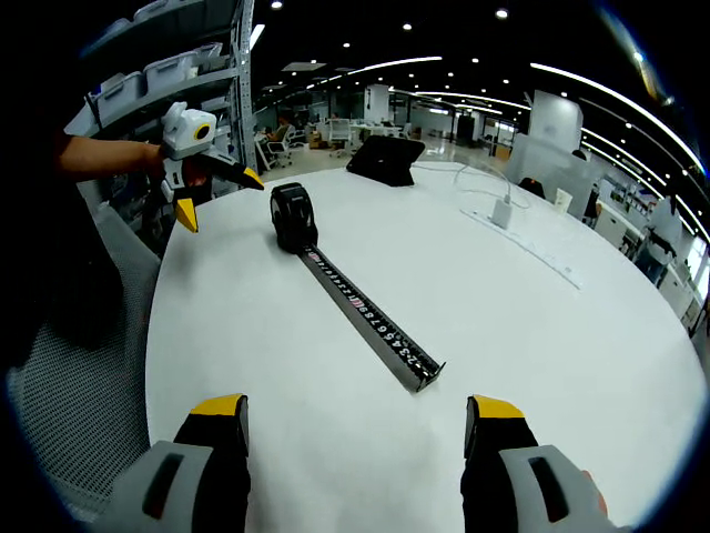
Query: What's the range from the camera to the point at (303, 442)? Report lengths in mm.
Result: 136 mm.
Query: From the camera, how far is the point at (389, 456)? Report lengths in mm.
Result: 129 mm.
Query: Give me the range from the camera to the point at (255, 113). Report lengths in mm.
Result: 4301 mm.
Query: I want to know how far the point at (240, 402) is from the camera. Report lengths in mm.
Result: 85 mm.
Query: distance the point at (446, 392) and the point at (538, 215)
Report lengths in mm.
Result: 600 mm.
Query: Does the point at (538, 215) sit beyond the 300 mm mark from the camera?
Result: Yes.
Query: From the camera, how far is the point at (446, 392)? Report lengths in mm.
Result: 167 mm.
